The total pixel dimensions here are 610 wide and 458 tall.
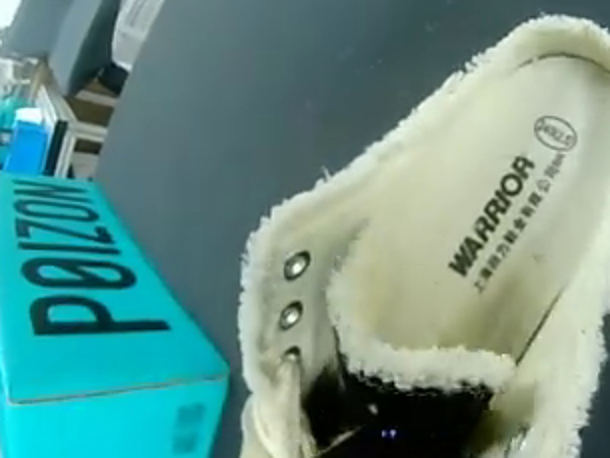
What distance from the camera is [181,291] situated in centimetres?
33.6

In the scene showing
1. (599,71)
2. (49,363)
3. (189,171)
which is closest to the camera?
(599,71)

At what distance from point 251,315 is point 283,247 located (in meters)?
0.023

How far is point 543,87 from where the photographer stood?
130 mm

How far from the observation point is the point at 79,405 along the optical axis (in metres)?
0.194

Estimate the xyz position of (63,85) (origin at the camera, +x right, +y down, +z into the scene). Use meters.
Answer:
(-0.681, -0.406, 0.979)

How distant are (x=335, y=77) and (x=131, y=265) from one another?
0.778 ft

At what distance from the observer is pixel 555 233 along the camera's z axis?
12.5 cm

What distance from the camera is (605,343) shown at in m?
0.128

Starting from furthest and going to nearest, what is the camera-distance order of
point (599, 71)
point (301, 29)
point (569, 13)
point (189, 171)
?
point (189, 171)
point (301, 29)
point (569, 13)
point (599, 71)

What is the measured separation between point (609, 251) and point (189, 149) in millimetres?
332

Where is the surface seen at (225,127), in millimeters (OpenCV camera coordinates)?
(-64, -80, 322)

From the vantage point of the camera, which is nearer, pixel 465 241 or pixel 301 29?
pixel 465 241

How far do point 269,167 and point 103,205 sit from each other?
0.292 m

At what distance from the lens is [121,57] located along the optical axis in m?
1.019

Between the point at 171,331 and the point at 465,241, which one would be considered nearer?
the point at 465,241

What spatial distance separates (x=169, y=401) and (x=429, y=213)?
0.196 metres

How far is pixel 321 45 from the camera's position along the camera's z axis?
26.1cm

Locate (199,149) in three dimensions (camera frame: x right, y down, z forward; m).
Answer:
(-0.090, -0.068, 0.345)

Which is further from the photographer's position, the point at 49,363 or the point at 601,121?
the point at 49,363

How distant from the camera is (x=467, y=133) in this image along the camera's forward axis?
0.141 m

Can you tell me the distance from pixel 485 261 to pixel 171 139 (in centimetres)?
32.7

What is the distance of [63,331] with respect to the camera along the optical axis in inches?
9.16
